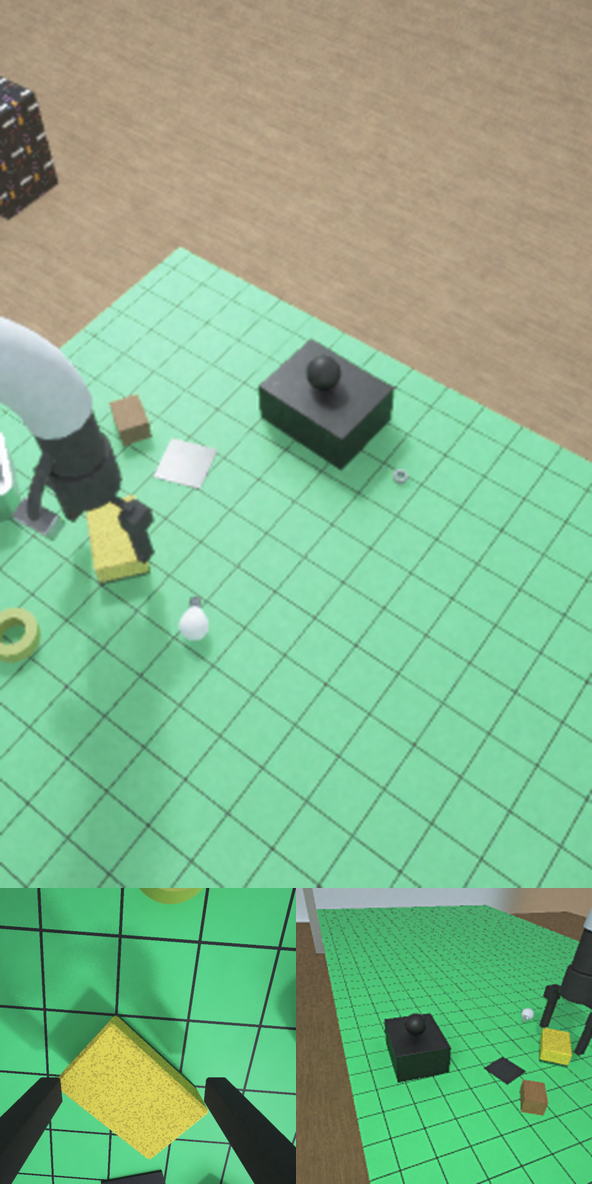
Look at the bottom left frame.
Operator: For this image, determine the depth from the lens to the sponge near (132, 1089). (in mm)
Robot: Somewhere near 128 mm.
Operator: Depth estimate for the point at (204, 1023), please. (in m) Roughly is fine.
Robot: Maybe 0.15 m.
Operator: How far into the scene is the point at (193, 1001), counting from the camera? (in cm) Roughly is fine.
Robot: The camera is 15 cm from the point at (193, 1001).
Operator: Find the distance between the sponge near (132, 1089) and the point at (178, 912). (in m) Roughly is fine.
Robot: It's about 0.12 m.
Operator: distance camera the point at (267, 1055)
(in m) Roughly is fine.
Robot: Depth: 0.16 m.
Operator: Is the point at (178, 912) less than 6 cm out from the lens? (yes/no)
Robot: No.
